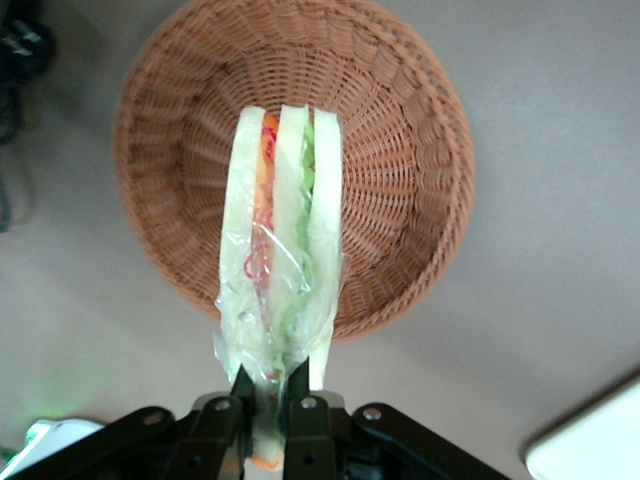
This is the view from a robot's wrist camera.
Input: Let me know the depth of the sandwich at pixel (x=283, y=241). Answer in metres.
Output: 0.161 metres
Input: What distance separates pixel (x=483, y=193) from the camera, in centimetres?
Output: 34.0 centimetres
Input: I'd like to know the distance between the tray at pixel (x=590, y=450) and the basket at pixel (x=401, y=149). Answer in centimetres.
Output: 39.5 centimetres
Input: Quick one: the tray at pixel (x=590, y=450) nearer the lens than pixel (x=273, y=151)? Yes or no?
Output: no
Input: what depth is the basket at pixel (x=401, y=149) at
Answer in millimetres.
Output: 322 millimetres
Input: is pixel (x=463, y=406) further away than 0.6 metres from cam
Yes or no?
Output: no
